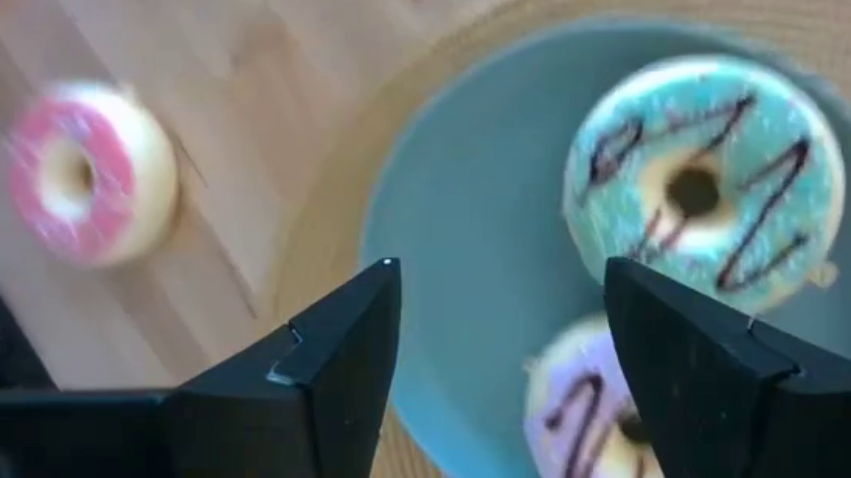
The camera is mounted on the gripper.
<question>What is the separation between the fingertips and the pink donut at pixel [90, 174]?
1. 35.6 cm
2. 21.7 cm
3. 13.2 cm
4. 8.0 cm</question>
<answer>2.</answer>
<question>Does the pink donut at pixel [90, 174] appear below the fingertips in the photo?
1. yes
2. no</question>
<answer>2.</answer>
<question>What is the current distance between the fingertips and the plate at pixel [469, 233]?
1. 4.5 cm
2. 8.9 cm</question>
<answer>2.</answer>
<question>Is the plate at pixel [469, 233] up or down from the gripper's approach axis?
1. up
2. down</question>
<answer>2.</answer>
